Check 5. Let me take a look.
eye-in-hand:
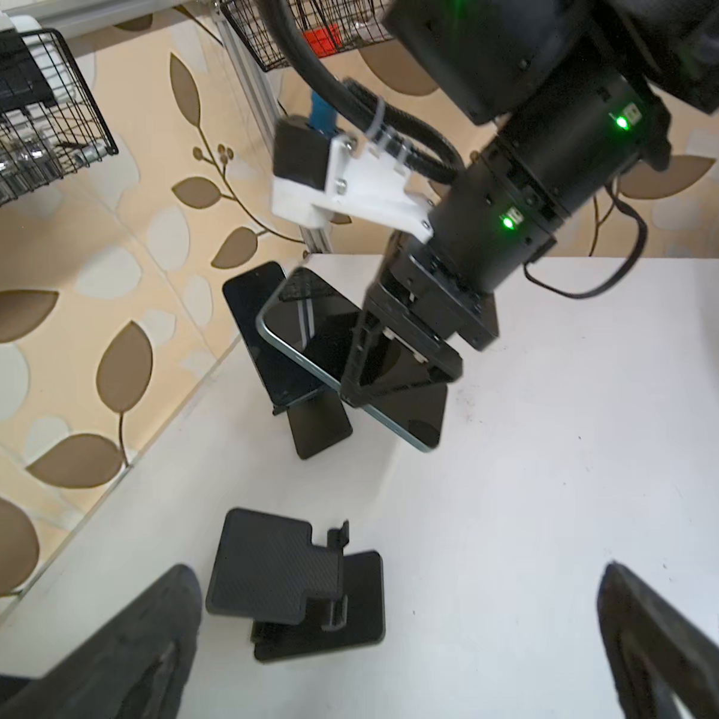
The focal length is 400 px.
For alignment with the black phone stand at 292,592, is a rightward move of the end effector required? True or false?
false

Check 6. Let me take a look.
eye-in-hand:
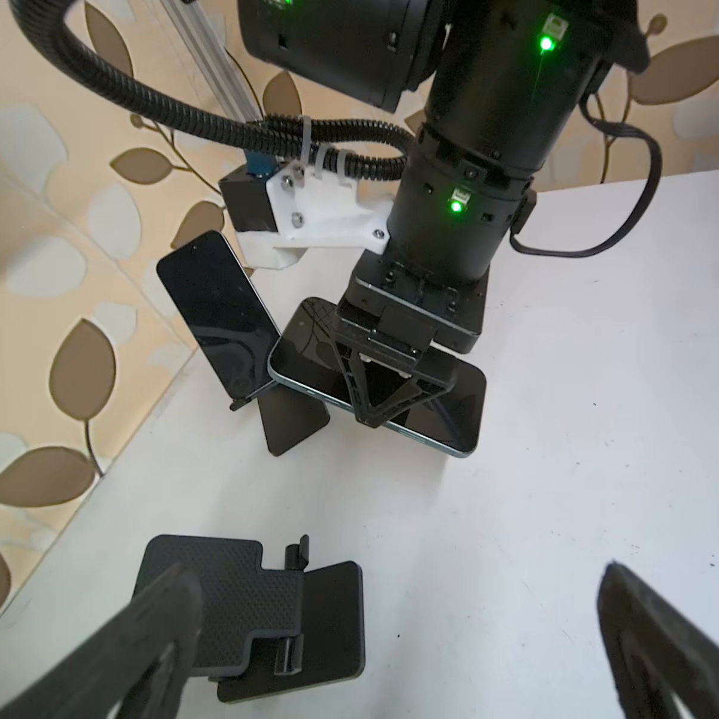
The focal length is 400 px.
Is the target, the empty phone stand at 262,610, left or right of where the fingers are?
left

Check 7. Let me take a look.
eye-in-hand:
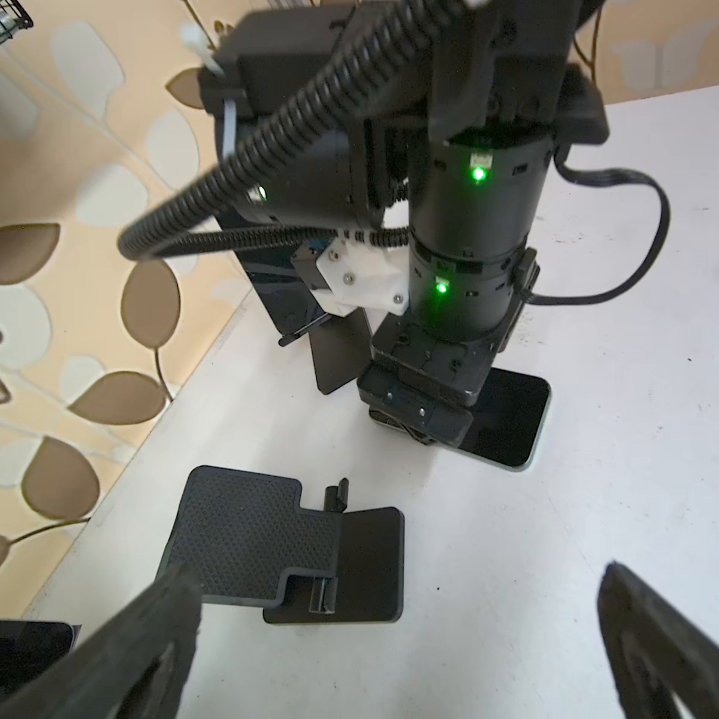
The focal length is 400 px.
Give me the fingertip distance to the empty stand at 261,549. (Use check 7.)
about 0.171 m

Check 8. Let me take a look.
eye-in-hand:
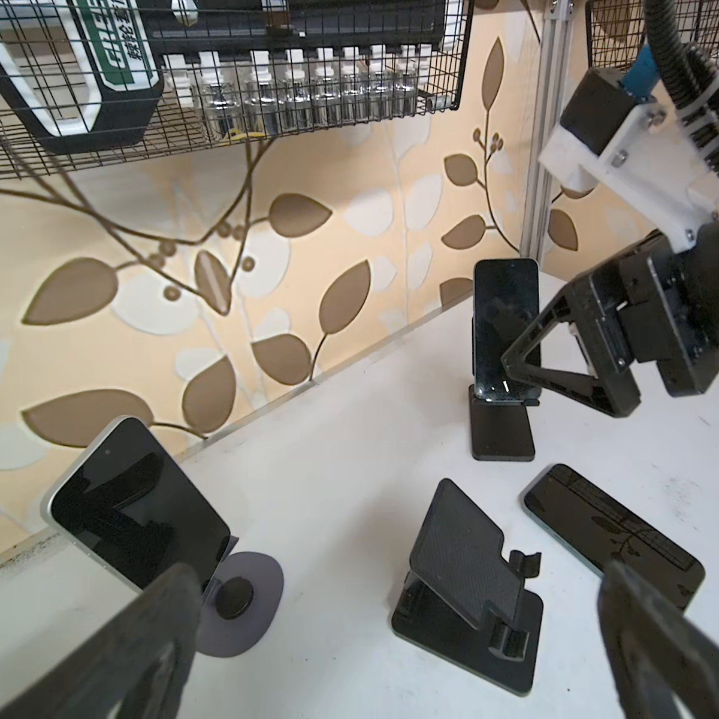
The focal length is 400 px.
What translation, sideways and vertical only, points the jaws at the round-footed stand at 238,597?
left 0.143 m and down 0.253 m

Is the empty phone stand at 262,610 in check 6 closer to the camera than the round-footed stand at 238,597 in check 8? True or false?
true

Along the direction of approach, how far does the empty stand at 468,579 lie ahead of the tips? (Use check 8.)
about 0.118 m

